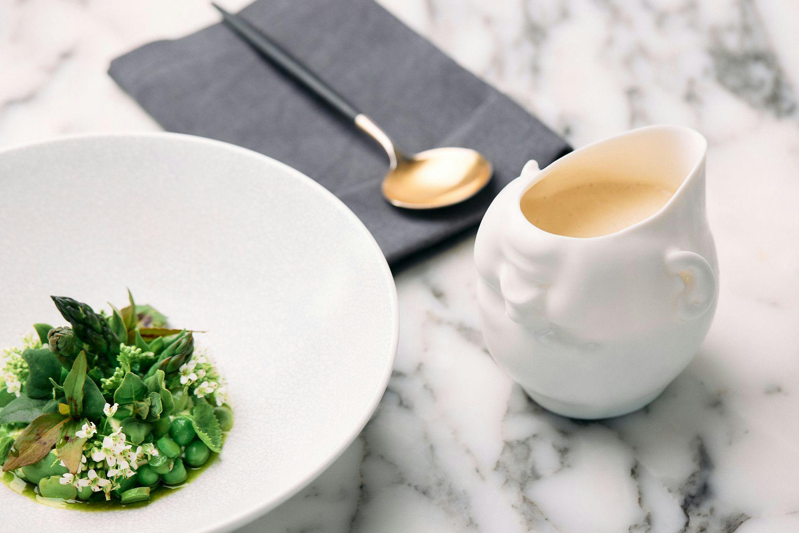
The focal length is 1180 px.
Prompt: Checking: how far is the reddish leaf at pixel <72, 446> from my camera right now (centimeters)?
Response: 51.6

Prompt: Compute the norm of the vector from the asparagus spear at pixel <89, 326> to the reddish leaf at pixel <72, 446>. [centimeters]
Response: 6.0

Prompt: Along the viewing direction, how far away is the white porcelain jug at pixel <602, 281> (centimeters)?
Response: 49.4

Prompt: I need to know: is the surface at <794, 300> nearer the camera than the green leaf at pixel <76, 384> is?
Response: No

